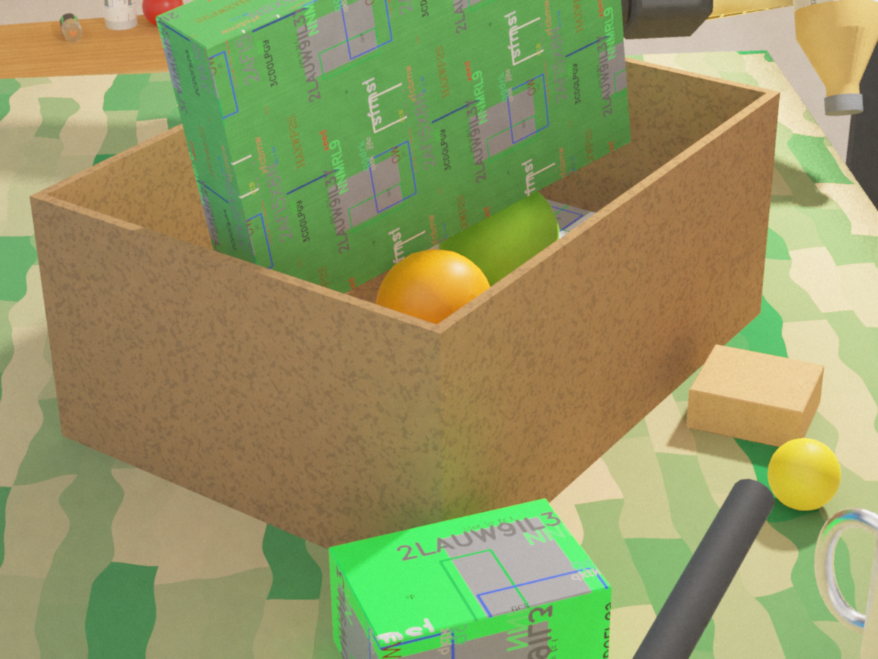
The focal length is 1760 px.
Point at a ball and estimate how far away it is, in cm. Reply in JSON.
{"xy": [804, 474], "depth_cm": 102.6}
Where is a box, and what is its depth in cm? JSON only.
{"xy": [754, 396], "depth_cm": 111.0}
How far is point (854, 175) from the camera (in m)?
1.805
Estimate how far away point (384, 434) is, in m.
0.954
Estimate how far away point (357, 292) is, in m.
1.294
